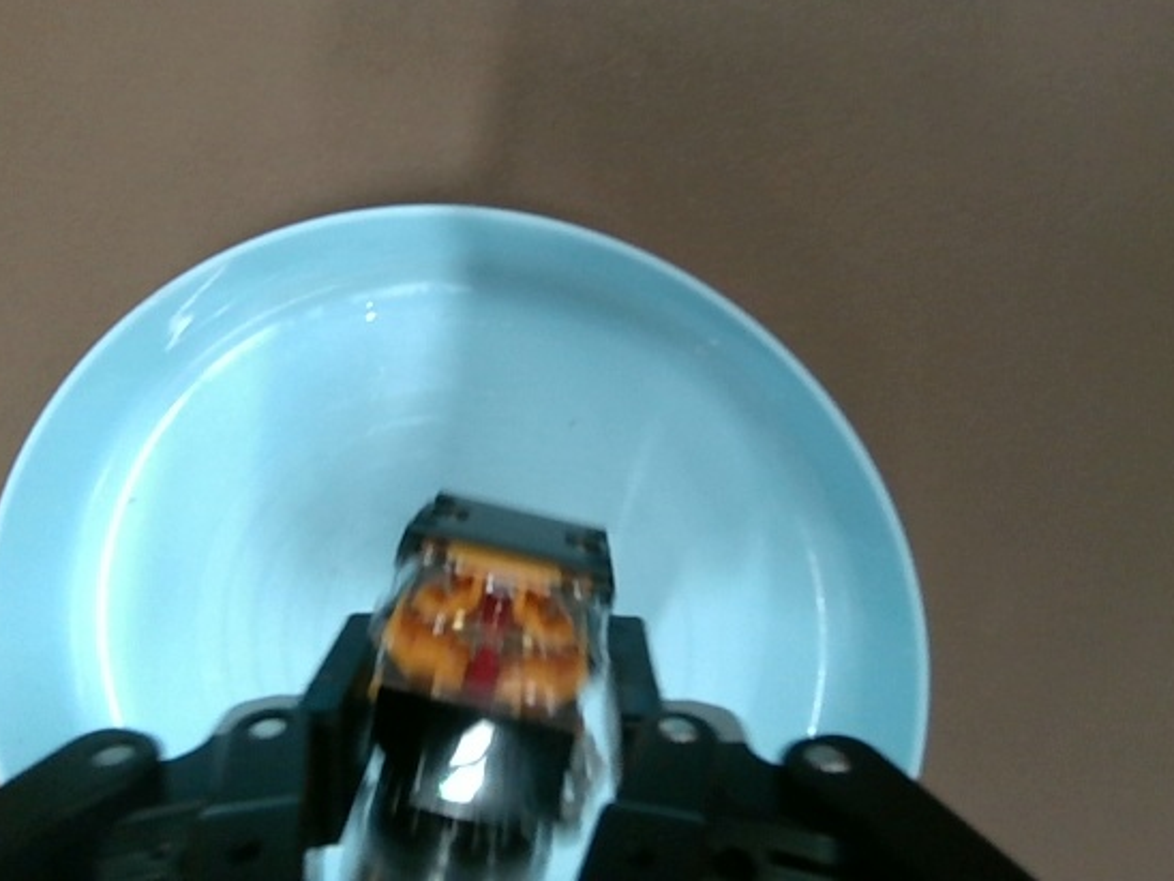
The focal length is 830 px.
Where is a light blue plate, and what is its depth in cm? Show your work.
Pixel: (217, 485)
Opposite edges: (6, 493), (882, 487)
Apparent span = sqrt((882 - 6)^2 + (493 - 487)^2) = 876 px
Physical span ≈ 17.1 cm
Distance from the camera = focal length * physical span / apparent span = 830 * 17.1 / 876 = 16.2 cm
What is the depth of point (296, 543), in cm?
17.4
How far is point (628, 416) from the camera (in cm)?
16.6
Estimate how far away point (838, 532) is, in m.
0.161
